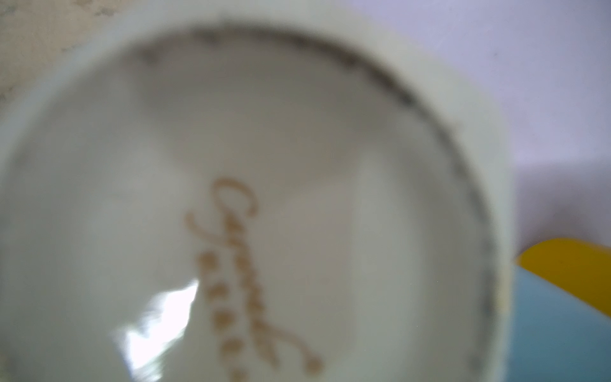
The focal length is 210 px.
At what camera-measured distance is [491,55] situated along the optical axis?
124 mm

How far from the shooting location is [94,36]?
12.5cm

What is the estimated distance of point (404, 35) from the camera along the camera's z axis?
123mm

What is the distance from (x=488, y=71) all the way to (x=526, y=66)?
22mm

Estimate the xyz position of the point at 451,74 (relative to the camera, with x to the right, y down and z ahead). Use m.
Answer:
(0.093, -0.060, 0.126)

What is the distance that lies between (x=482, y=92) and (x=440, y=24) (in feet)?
0.15

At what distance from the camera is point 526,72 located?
12.5 centimetres

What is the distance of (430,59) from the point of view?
0.409 ft

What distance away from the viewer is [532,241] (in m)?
0.13

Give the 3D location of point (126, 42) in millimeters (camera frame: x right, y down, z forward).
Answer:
(-97, -78, 125)

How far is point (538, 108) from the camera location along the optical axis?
0.416ft

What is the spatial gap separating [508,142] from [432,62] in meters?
0.07

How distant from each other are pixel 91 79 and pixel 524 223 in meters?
0.28

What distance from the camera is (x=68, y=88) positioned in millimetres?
127

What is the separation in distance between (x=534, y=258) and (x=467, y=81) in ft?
0.35

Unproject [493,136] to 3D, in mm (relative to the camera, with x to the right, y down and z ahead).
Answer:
(121, -27, 129)

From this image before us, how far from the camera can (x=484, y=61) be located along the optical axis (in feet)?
0.41

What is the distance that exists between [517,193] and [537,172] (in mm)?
16
